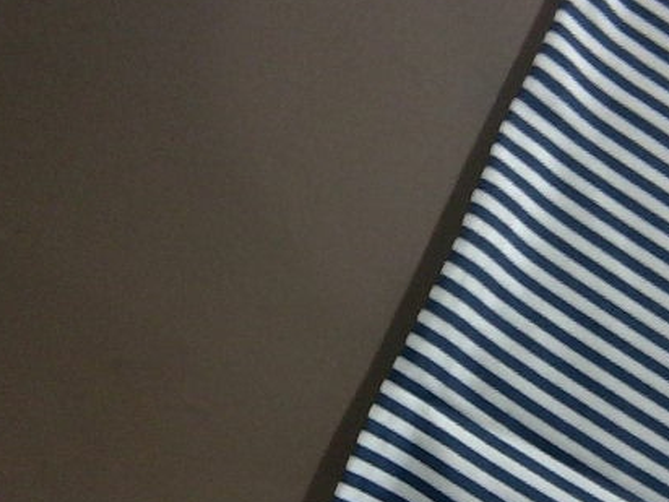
Depth to the surface at [17, 481], please.
roughly 179mm
Work out how far the surface at [220, 125] is from the camera's viewpoint.
roughly 185mm
What's the length of the vector from the surface at [220, 125] to the surface at [17, 481]?
roughly 96mm
Not the pixel distance, the real one: how far is the surface at [330, 156] from the surface at [518, 49]?
roughly 54mm
the camera and the surface at [325, 376] more than 300mm apart? Return a boolean.
false
In this picture, how far from the camera is the surface at [619, 293]?
roughly 184mm
camera to the surface at [518, 49] distance pls
roughly 187mm
